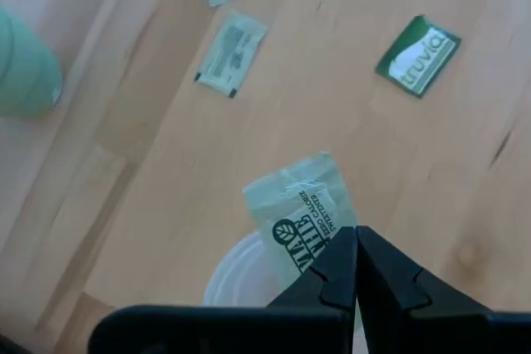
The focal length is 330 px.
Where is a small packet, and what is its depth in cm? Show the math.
Location: (421, 51)
Opposite edges: (397, 83), (438, 27)
Size in the image = √((438 - 397)² + (83 - 27)²) = 69 px
True size ≈ 5.3 cm
Depth = focal length × true size / size in the image = 330 × 5.3 / 69 = 25.3 cm
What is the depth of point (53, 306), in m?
0.232
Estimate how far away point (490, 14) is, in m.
0.240
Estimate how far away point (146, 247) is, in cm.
23.4
